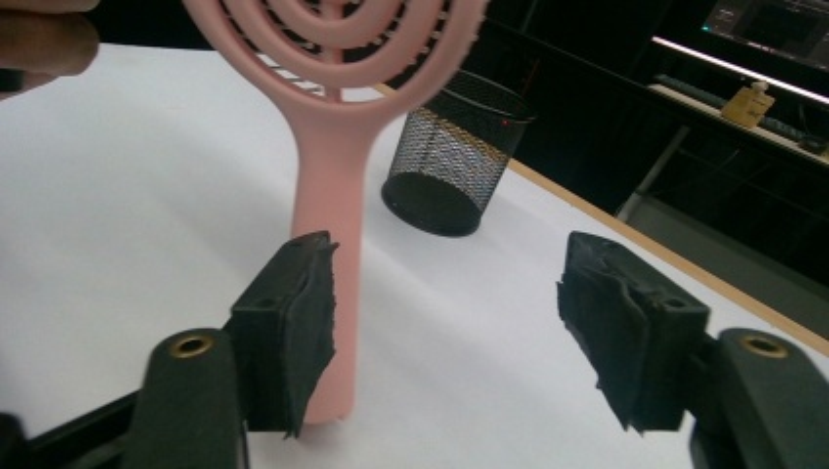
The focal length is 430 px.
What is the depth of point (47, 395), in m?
0.143
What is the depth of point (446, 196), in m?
0.298
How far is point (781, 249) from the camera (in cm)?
141.2
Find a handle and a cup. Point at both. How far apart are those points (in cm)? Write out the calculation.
Handle: pixel (329, 196), depth: about 14.5 cm
Cup: pixel (454, 167), depth: about 28.6 cm
Difference across the image: about 6.5 cm
Depth difference = 28.6 - 14.5 = 14.1 cm
Distance = sqrt(difference across the image^2 + depth difference^2) = sqrt(6.5^2 + 14.1^2) = 15.5 cm
